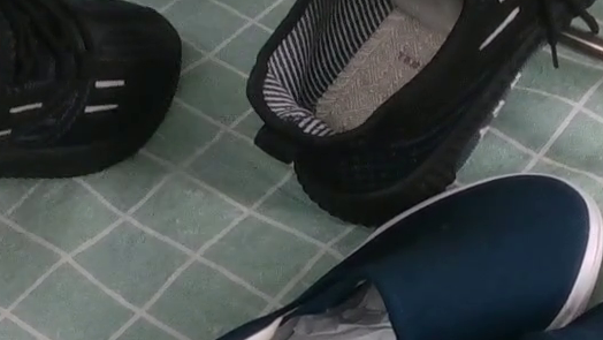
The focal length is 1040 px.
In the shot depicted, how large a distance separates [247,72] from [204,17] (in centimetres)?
5.9

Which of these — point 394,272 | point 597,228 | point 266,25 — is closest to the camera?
point 394,272

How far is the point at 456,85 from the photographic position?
18.27 inches

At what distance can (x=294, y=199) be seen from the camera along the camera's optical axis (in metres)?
0.53

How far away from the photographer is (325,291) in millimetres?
400

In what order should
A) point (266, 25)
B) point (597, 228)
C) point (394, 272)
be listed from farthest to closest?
point (266, 25) → point (597, 228) → point (394, 272)

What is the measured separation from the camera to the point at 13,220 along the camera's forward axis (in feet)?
1.71

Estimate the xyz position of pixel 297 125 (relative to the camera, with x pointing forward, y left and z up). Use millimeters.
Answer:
(460, 2, 19)

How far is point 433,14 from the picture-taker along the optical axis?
470 mm

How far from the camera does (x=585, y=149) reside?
54.6 centimetres

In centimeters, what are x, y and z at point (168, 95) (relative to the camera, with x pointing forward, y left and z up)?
(54.6, 6.9, 3.8)

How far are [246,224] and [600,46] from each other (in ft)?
0.69

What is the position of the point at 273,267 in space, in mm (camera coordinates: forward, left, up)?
(493, 13, -46)

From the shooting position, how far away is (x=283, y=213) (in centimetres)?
51.8

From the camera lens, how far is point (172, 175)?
1.771ft

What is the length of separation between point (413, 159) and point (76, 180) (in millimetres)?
177

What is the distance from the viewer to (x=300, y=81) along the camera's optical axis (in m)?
0.48

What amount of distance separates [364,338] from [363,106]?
127mm

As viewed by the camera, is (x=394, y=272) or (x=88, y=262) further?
(x=88, y=262)

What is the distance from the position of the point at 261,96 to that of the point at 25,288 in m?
0.14

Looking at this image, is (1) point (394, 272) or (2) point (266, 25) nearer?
(1) point (394, 272)

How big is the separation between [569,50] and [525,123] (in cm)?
6.9
